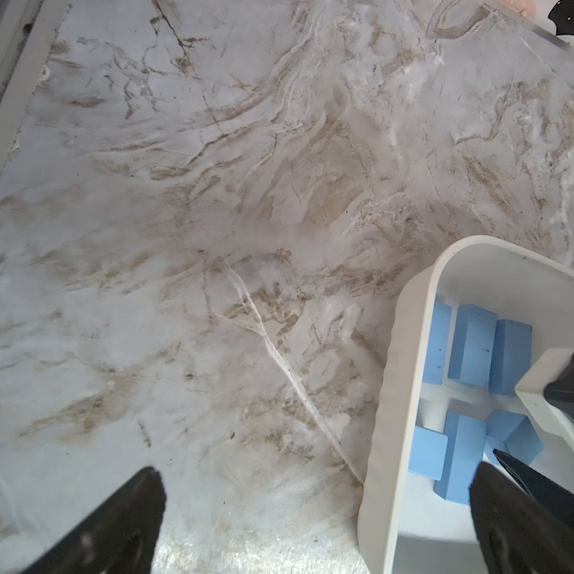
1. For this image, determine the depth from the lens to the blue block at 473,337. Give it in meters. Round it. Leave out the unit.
0.26
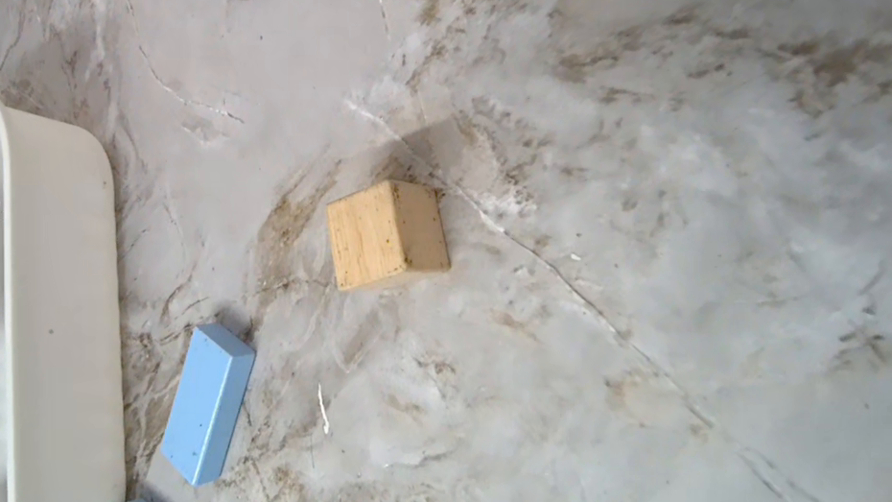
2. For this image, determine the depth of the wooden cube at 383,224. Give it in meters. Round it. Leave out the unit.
0.22
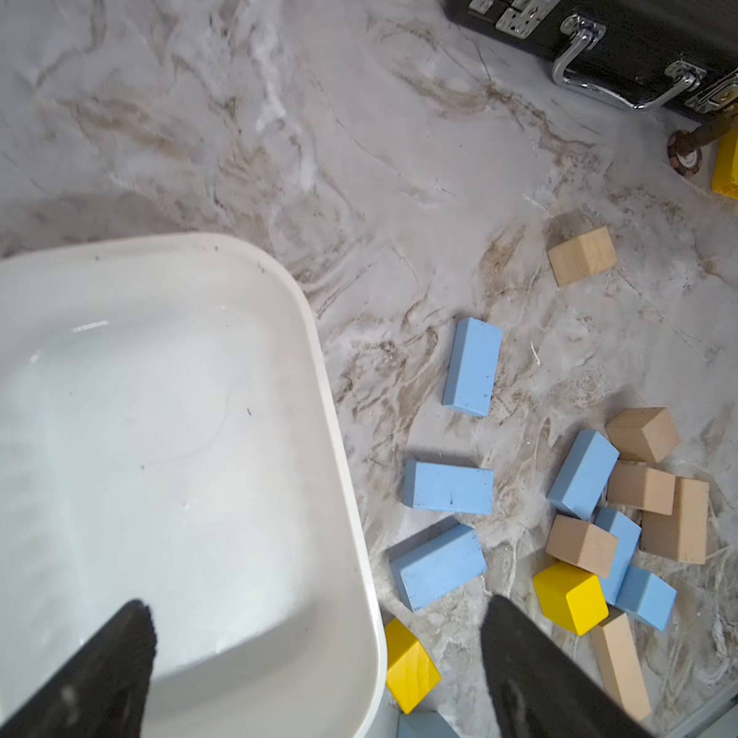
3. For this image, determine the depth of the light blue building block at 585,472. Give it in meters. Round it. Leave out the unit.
0.31
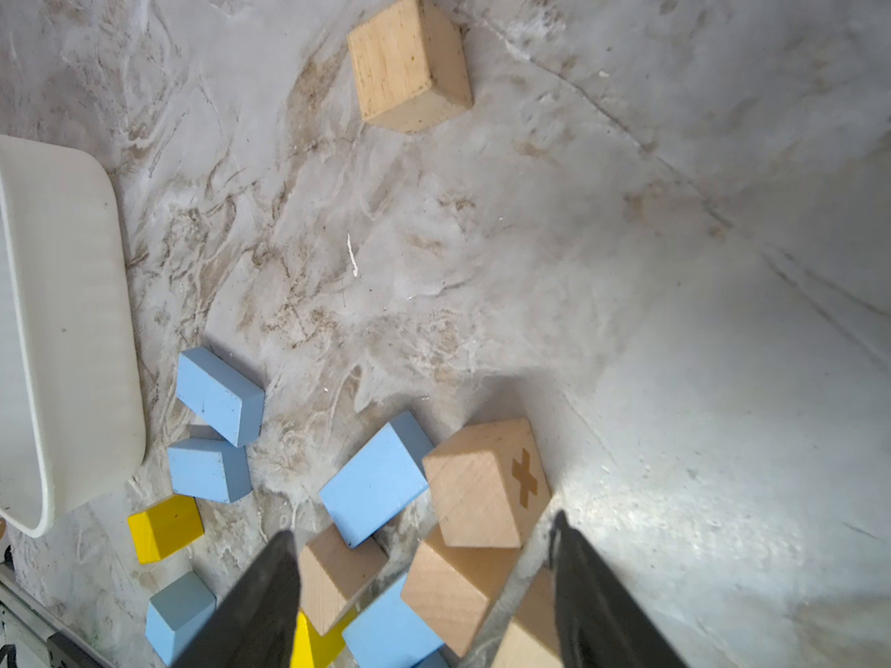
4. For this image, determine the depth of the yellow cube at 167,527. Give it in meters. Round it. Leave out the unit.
0.29
